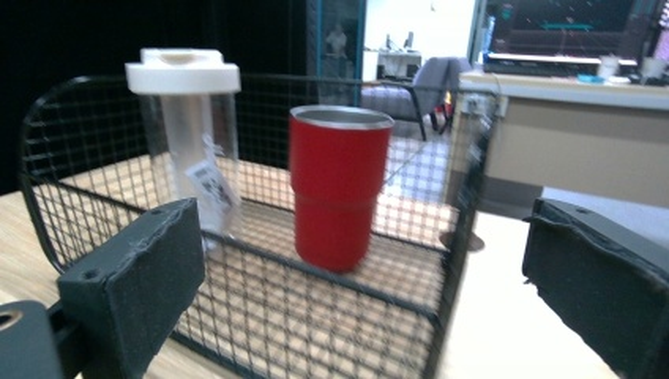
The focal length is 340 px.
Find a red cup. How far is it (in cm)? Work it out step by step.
Pixel: (338, 190)
Endpoints: (290, 180), (377, 195)
Span in the image = sqrt((377 - 290)^2 + (195 - 180)^2) = 88 px
Real span: about 7.4 cm
Depth = focal length * real span / span in the image = 340 * 7.4 / 88 = 28.6 cm
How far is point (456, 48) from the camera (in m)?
4.42
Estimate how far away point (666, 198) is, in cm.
125.3
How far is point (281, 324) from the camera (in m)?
0.26
